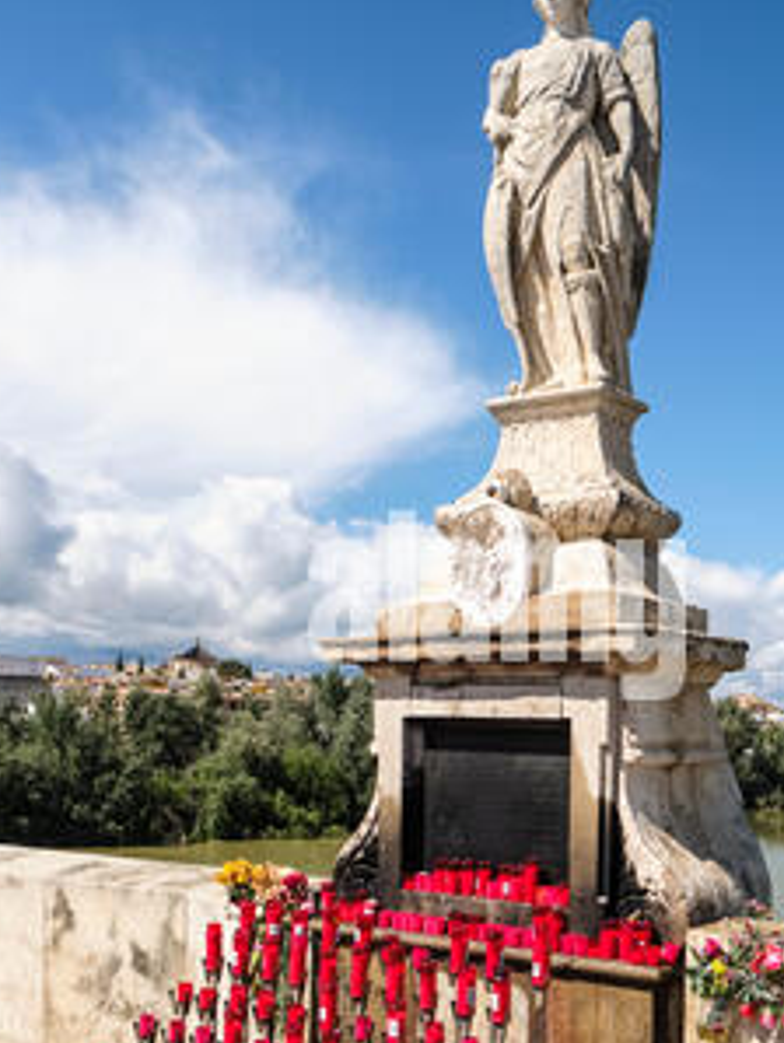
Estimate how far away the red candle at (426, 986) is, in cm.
405.1
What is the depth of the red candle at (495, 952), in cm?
416.4
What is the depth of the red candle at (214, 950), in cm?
484.0
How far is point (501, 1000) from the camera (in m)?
3.907
